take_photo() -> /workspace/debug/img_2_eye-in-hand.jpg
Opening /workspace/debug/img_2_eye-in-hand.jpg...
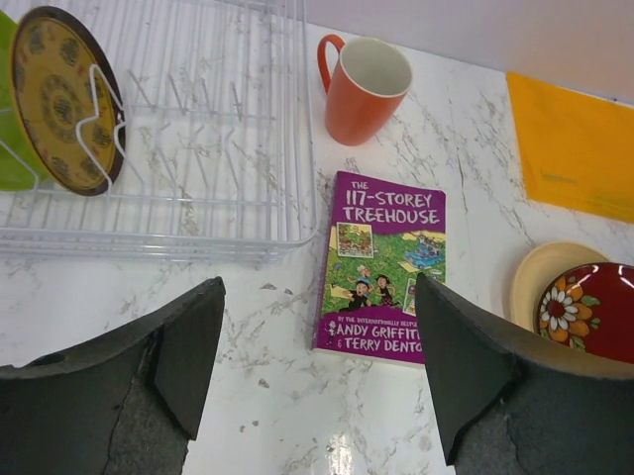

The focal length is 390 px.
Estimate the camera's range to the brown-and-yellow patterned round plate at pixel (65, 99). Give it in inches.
13.0 in.
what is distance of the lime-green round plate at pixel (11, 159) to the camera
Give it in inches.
12.5 in.
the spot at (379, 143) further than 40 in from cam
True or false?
False.
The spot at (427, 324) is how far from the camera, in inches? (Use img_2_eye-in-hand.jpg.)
5.2 in.
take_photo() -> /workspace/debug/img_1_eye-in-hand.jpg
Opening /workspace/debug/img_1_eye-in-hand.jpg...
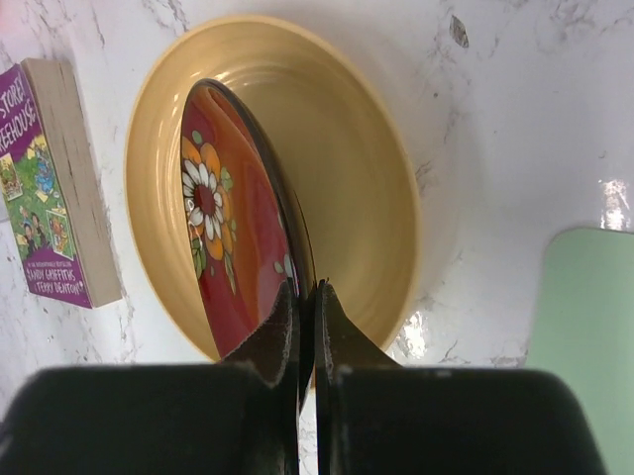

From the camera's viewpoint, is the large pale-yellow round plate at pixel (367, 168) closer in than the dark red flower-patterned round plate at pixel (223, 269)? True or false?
True.
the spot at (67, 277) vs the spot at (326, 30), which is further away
The spot at (67, 277).
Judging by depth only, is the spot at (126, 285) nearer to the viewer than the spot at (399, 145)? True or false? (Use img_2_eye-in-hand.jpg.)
True.
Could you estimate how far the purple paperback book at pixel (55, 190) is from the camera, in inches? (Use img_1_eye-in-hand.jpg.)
11.9 in.
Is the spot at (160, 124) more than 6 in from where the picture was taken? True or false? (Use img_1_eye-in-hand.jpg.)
True.
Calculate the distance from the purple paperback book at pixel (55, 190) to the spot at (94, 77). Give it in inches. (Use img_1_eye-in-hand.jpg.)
3.6 in.
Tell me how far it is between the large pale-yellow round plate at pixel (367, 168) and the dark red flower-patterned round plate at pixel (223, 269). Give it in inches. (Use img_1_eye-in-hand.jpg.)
3.6 in.
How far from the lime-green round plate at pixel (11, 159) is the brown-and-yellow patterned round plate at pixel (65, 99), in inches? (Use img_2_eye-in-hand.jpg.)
2.6 in.
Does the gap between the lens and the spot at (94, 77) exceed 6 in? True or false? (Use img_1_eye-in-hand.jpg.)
True.
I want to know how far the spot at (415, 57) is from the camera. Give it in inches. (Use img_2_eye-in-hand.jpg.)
22.7 in.
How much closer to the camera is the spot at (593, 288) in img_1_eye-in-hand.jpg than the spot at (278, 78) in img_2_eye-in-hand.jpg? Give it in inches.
13.6 in.
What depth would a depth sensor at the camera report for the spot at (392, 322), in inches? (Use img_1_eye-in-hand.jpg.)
6.9 in.
